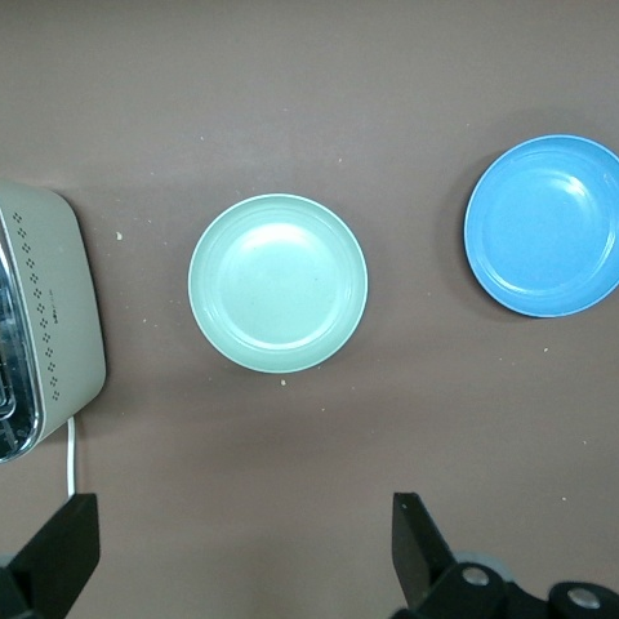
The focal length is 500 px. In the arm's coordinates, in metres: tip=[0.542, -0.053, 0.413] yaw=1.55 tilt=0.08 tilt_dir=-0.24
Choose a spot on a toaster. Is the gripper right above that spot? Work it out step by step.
Toaster: at (14, 231)
Spot straight below the gripper: (276, 309)
Gap right in the picture ≈ -0.212 m
Gap up in the picture ≈ 0.094 m
Picture right, in the arm's axes = (cos(yaw), sin(yaw)) = (cos(1.55), sin(1.55)) = (0.021, 1.000)
Picture up, in the arm's axes = (-sin(yaw), cos(yaw)) = (-1.000, 0.021)
Move = gap right × picture right + gap up × picture up = -0.212 × (0.021, 1.000) + 0.094 × (-1.000, 0.021) = (-0.098, -0.210) m
Target = tip + move = (0.542, -0.053) + (-0.098, -0.210) = (0.444, -0.263) m
Distance to move = √((-0.098)² + (-0.210)²) = 0.232 m
Lined up (within 0.02 m)? 0.232 ≥ 0.02, so no
